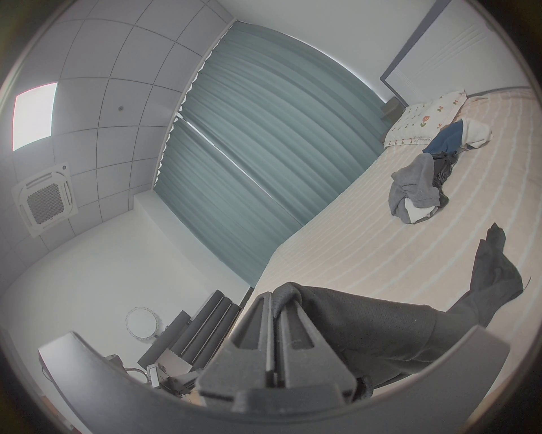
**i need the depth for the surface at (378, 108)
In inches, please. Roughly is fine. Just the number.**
43

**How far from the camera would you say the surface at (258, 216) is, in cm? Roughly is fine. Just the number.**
201

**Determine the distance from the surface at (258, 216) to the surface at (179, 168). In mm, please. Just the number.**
1587

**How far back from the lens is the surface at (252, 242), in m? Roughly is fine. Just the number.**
2.22

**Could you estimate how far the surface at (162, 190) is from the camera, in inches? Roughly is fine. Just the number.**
97

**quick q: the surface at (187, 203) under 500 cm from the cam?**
yes

